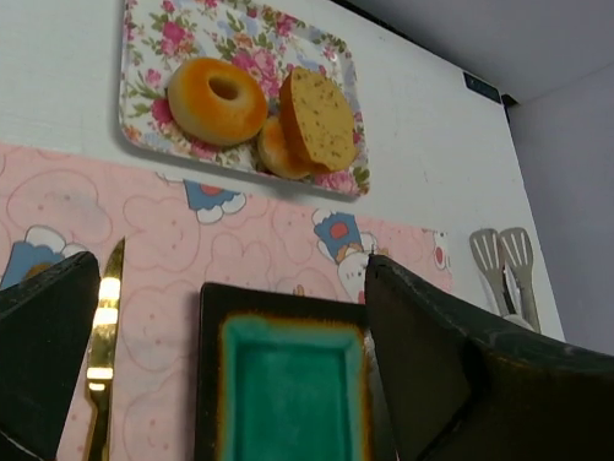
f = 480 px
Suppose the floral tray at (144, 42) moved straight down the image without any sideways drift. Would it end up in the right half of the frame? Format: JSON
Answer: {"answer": "no"}
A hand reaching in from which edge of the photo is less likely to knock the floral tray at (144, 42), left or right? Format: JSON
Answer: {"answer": "right"}
